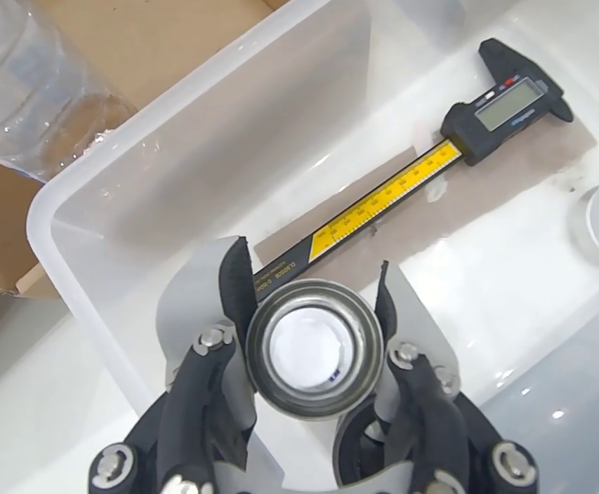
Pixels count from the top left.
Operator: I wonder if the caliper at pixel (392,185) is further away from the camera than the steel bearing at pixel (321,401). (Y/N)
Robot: Y
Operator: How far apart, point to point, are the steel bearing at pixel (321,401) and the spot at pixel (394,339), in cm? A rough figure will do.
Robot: 3 cm
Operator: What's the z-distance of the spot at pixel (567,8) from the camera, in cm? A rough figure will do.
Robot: 22 cm
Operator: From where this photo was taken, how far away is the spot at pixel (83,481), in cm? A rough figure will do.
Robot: 20 cm
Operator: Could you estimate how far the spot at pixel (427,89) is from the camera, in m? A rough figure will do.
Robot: 0.22 m
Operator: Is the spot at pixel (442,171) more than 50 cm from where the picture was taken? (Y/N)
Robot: N
